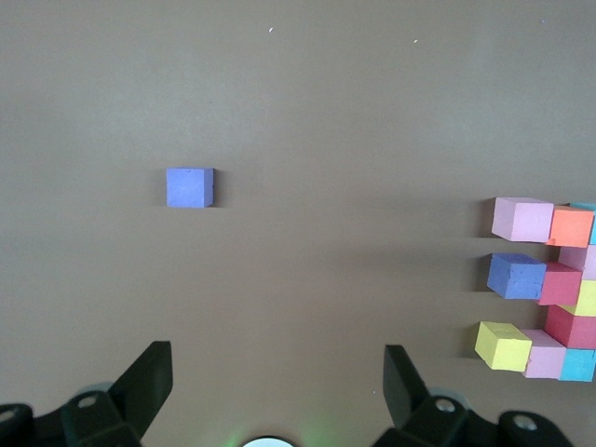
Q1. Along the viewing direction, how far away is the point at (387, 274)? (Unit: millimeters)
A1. Close to 642 mm.

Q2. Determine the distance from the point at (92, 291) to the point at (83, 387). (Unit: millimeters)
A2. Looks like 202 mm.

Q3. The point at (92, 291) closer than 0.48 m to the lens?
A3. no

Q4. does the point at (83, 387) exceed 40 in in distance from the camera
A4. no

